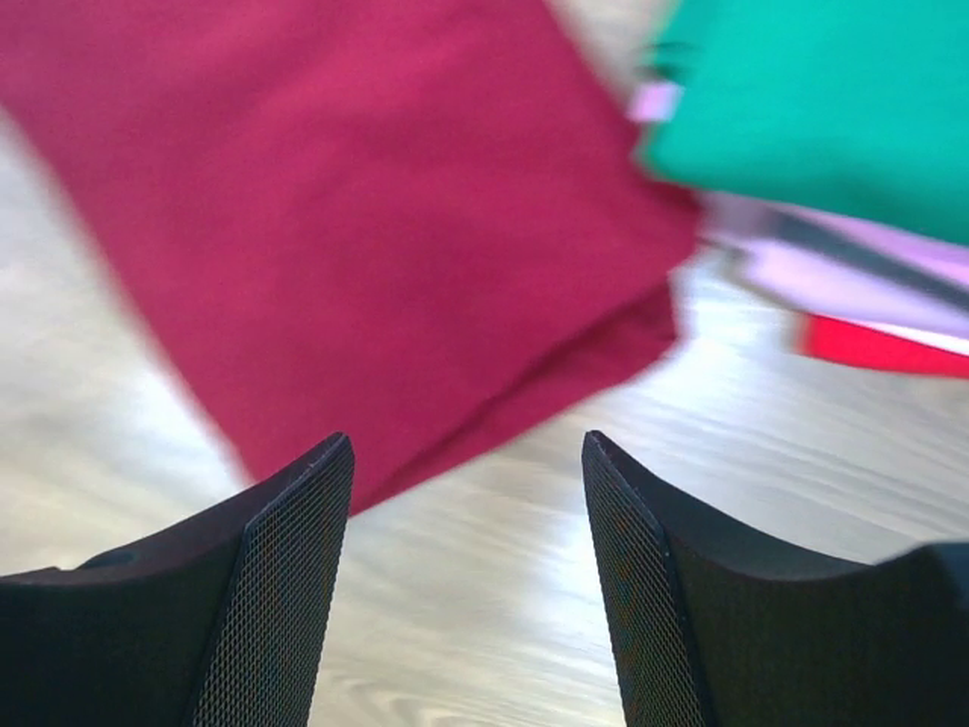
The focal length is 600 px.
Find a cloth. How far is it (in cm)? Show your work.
Location: (412, 265)
Endpoints: (138, 307), (559, 29)
Span in pixels = √((559 - 138)² + (307 - 29)²) = 505 px
Actual span ≈ 22.2 cm
Distance from the camera = focal length · actual span / span in pixels = 600 · 22.2 / 505 = 26.4 cm
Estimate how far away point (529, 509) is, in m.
0.259
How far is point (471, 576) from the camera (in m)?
0.265
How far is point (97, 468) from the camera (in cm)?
28.4
